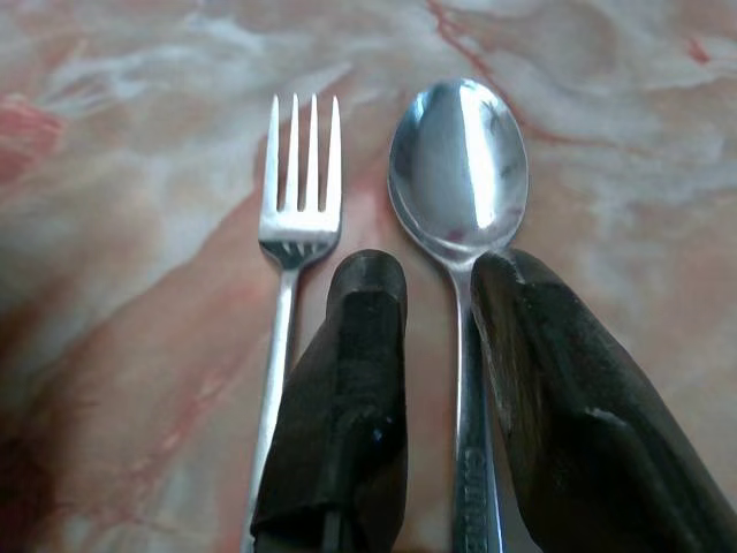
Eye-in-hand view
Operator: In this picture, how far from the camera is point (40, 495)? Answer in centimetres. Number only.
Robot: 9.7
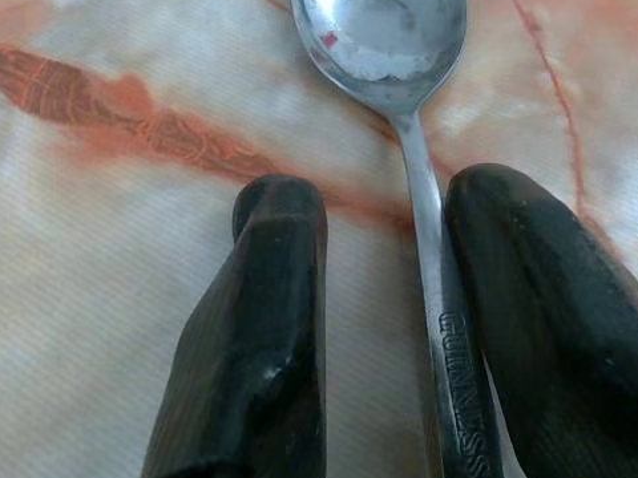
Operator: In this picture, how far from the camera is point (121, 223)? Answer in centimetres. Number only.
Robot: 10.8
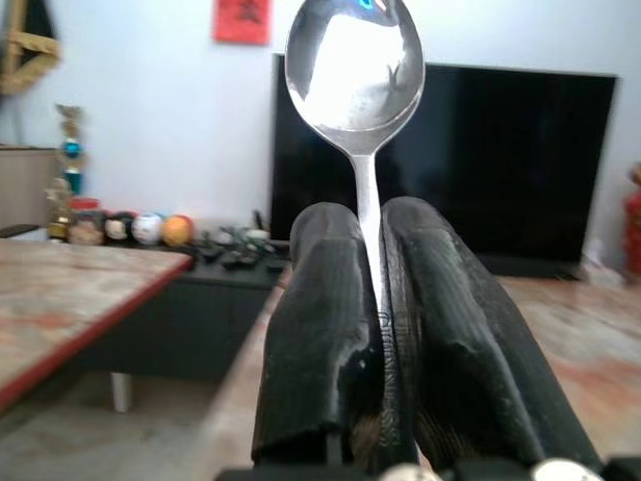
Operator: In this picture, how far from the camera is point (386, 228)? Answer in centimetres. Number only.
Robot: 8.9
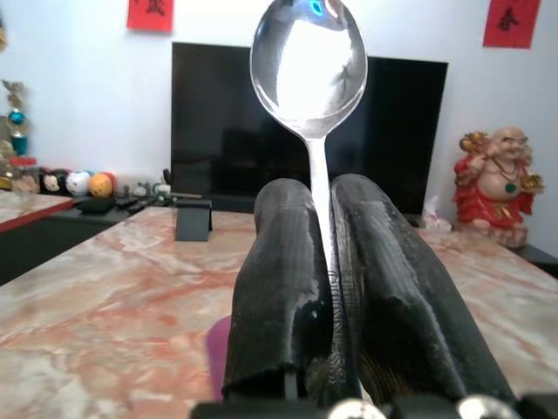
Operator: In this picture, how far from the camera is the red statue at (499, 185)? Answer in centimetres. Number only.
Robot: 131.7
